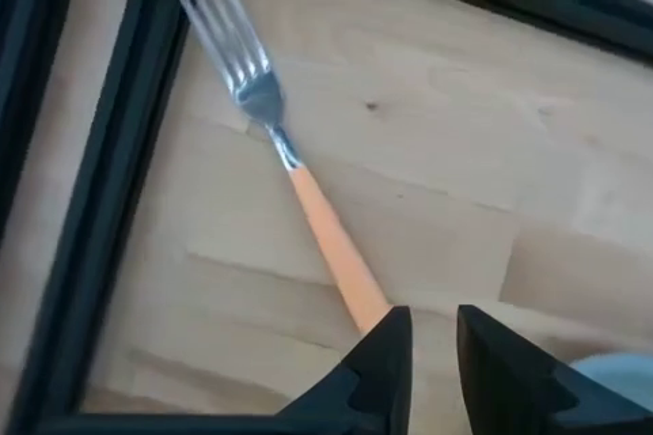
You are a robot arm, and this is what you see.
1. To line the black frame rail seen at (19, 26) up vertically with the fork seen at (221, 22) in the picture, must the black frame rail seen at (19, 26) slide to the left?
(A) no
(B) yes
A
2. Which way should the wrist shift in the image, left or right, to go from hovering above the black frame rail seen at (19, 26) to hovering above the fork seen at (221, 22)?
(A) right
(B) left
A
